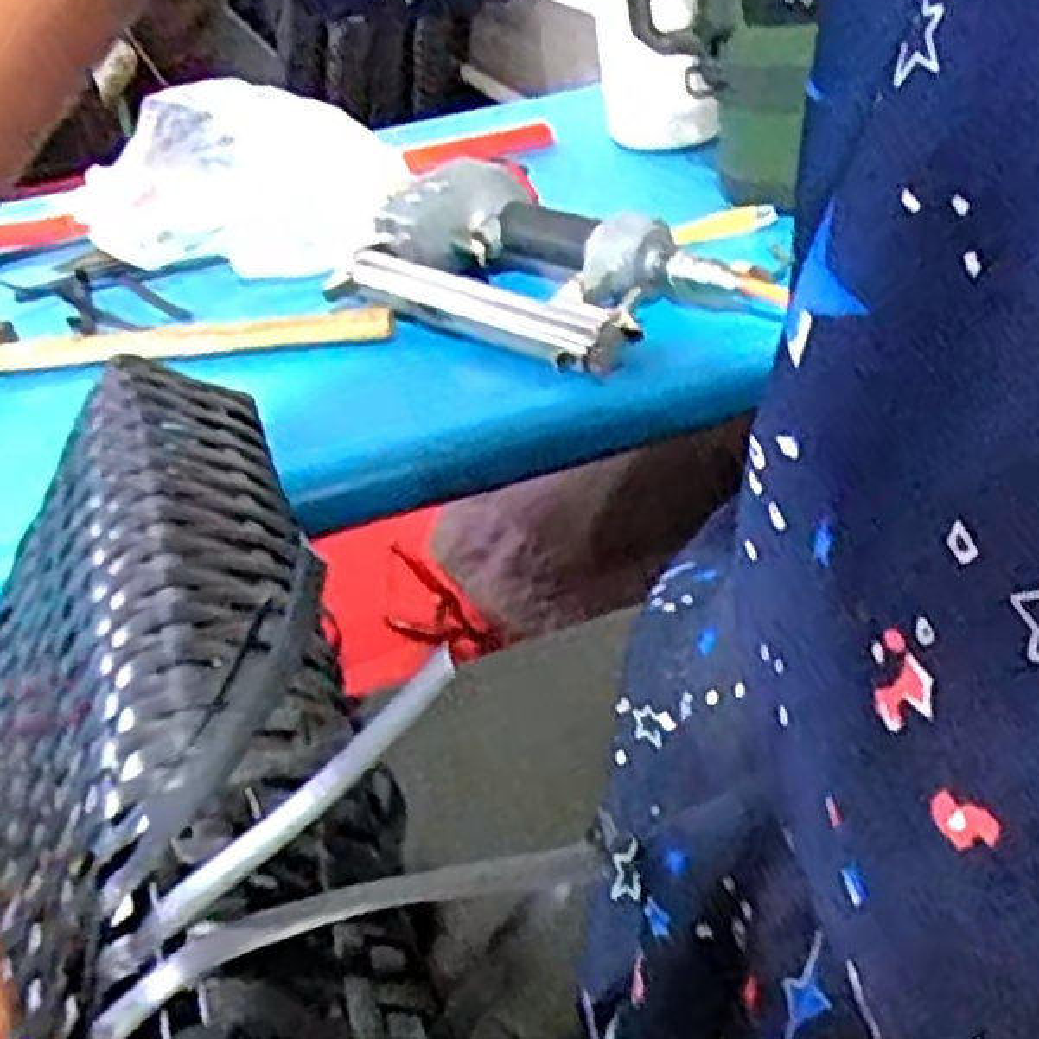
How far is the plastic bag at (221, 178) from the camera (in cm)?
93.2
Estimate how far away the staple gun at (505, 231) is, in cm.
75.2
